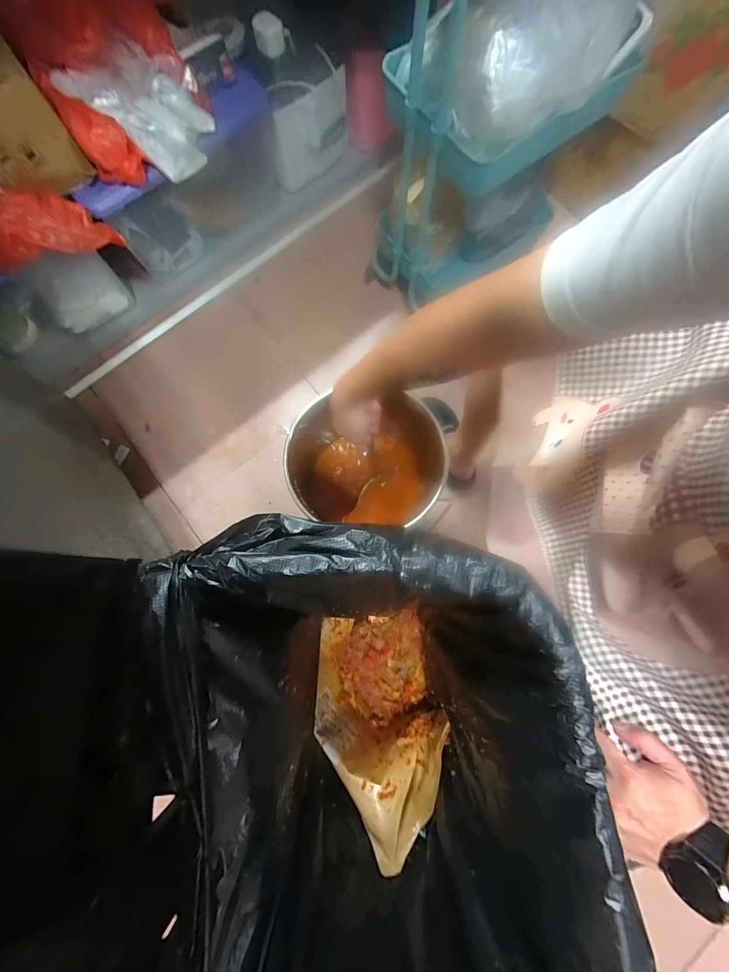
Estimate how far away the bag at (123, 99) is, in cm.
74.1
